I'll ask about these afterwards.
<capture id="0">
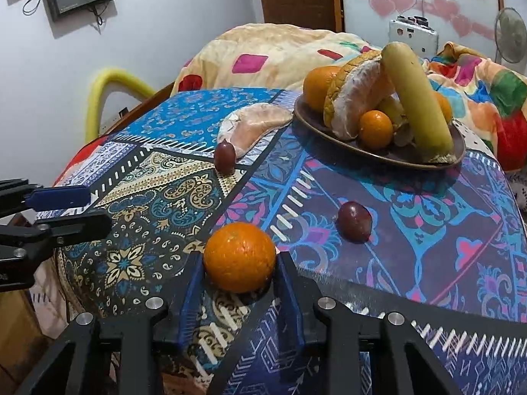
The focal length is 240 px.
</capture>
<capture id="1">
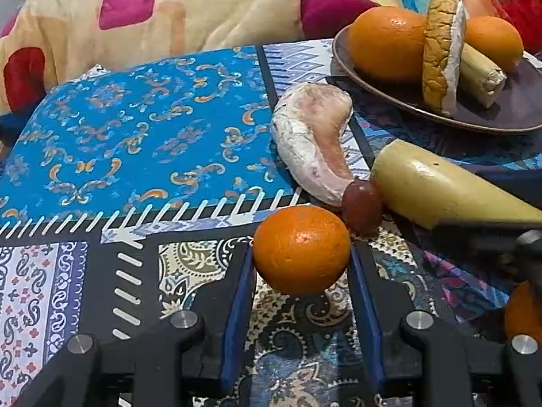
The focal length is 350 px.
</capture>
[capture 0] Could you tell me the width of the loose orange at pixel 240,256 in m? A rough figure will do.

0.03 m.

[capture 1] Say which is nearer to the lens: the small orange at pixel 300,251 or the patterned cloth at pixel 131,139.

The small orange.

